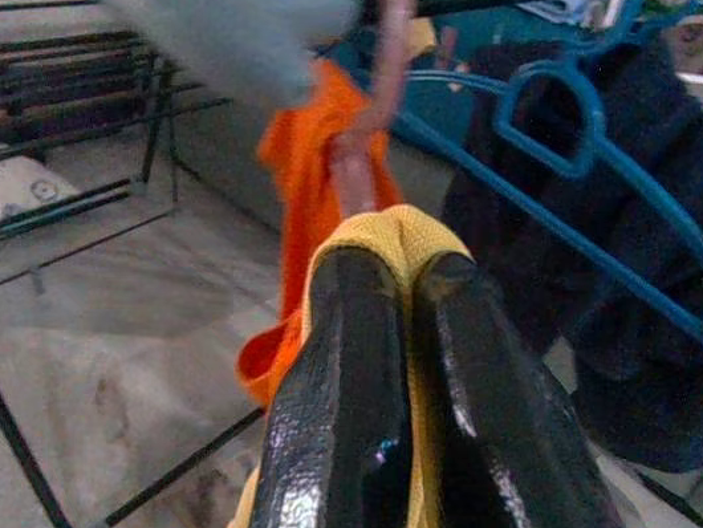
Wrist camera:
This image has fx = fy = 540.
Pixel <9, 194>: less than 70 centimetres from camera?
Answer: nope
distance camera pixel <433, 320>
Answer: around 7.3 centimetres
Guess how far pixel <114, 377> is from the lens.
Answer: around 97.1 centimetres
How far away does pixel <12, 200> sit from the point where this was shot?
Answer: around 117.9 centimetres
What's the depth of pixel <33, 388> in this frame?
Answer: around 93.1 centimetres
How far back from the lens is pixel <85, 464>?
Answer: around 85.1 centimetres
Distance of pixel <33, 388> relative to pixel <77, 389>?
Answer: around 7.0 centimetres
